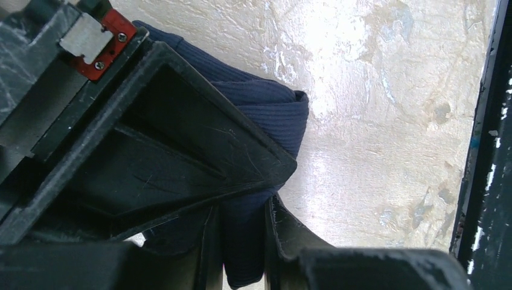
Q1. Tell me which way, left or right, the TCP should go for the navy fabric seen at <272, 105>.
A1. right

